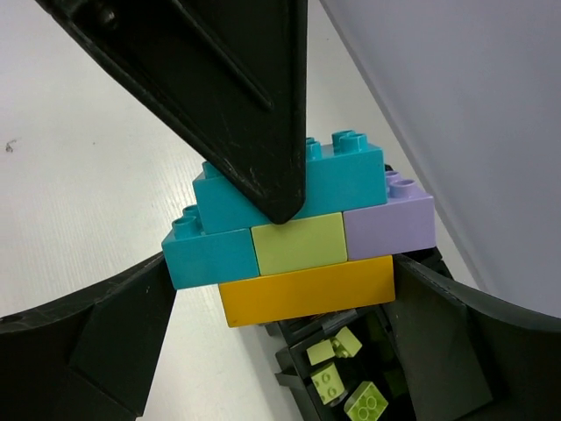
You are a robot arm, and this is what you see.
Question: Please tell me the depth of the spot at pixel (x=221, y=332) as seen from the camera.
Answer: 39.1cm

Question: Let me check the distance from the spot at pixel (x=371, y=238) to the spot at pixel (x=405, y=85).
Answer: 58.2cm

Question: hey which is further back, the spot at pixel (x=405, y=85) or the spot at pixel (x=117, y=139)
Answer: the spot at pixel (x=405, y=85)

